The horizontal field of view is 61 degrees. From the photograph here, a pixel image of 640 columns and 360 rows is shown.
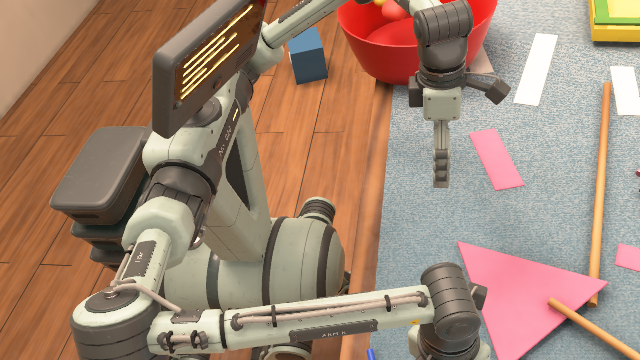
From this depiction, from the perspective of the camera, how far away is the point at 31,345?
1880 millimetres

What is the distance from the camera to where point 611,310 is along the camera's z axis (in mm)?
887

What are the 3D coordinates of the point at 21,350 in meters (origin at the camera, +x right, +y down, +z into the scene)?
(-1.027, 0.586, 1.872)

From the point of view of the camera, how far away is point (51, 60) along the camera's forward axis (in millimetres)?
3245

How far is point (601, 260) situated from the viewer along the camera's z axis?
953 mm

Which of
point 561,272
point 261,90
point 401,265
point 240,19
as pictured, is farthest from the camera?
point 261,90

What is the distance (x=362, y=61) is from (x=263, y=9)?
1.738ft

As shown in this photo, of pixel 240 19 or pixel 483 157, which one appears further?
pixel 483 157

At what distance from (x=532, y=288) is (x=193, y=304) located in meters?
0.764

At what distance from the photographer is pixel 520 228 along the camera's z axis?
1025mm

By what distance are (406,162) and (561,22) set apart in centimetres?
66.2

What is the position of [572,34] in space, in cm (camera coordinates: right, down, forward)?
(65.9, -38.0, 142.1)

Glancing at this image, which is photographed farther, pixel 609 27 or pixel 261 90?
pixel 261 90

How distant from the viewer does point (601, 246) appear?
97.2cm

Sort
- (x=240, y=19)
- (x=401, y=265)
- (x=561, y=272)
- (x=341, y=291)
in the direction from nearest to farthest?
(x=240, y=19)
(x=561, y=272)
(x=401, y=265)
(x=341, y=291)

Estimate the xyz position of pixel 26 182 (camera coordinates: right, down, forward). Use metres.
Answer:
(-1.344, 0.011, 2.493)

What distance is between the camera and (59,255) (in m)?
2.151

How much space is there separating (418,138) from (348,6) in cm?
46.7

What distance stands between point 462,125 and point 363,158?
3.411ft

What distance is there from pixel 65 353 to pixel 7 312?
0.341m

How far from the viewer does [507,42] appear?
1439 mm

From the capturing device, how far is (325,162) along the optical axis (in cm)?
229.0

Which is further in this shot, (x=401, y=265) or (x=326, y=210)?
(x=326, y=210)
